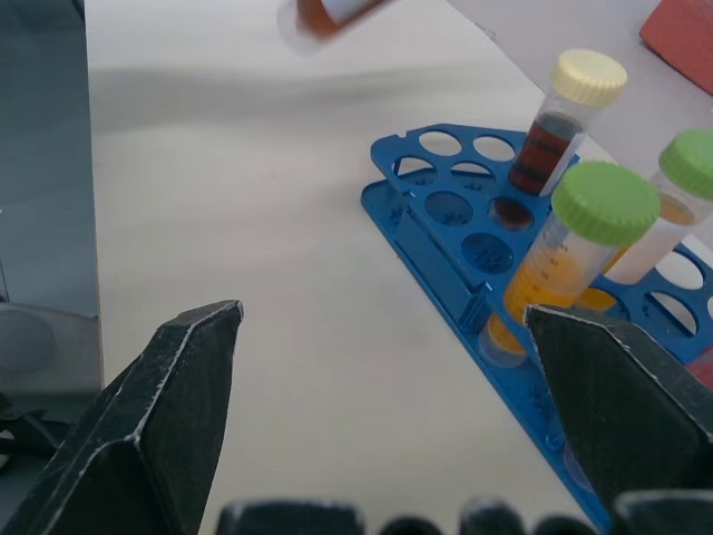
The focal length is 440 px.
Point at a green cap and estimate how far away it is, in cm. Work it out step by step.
Location: (605, 203)
Edge pixels: (562, 181), (650, 226)
Size in pixels = sqrt((650 - 562)^2 + (226 - 181)^2) = 99 px
Physical size ≈ 3.2 cm
Depth = focal length * physical size / size in pixels = 440 * 3.2 / 99 = 14.2 cm
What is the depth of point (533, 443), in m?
0.22
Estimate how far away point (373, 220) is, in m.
0.29
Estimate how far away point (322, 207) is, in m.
0.30
